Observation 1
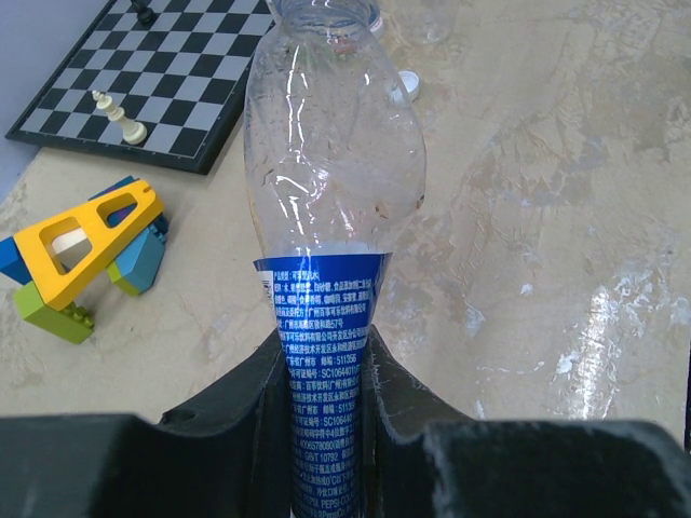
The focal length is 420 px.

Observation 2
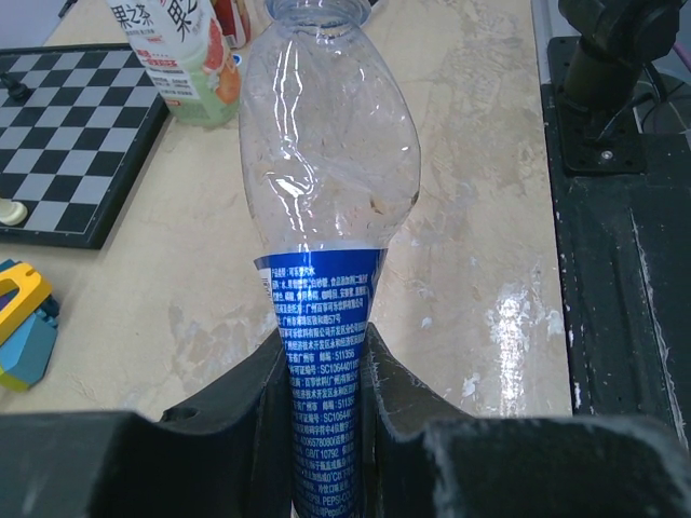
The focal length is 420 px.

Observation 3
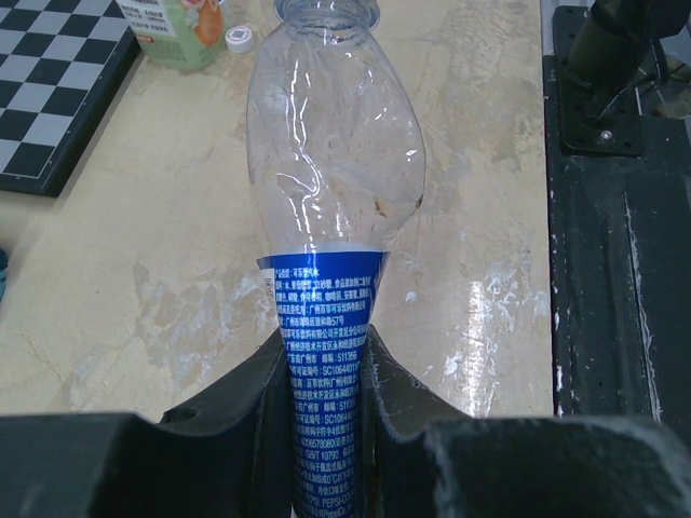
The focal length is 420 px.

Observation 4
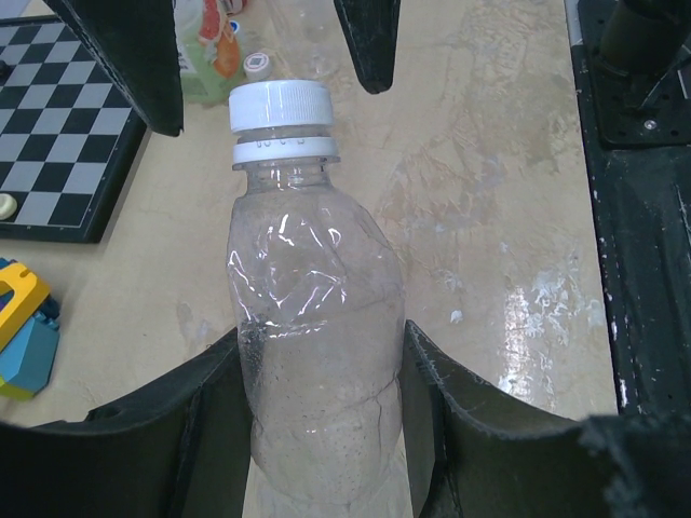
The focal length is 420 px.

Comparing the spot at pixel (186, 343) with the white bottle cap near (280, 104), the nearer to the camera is the white bottle cap near (280, 104).
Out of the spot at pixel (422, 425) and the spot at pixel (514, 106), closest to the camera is the spot at pixel (422, 425).
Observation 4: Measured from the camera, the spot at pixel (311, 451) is 10.7 centimetres away.
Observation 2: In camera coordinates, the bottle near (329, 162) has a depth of 10.4 centimetres.
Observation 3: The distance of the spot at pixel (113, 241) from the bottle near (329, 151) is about 32.5 centimetres.
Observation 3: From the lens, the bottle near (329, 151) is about 10.3 centimetres away.
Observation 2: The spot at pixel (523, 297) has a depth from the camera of 34.5 centimetres.
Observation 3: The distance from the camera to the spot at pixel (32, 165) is 37.1 centimetres.
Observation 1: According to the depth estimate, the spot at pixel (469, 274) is 33.3 centimetres from the camera.
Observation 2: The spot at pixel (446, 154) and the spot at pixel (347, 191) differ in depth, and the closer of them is the spot at pixel (347, 191).
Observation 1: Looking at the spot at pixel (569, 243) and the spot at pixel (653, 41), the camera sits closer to the spot at pixel (569, 243).
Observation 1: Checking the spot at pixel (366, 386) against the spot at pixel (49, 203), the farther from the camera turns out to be the spot at pixel (49, 203).
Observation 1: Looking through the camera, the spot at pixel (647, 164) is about 33.7 centimetres away.
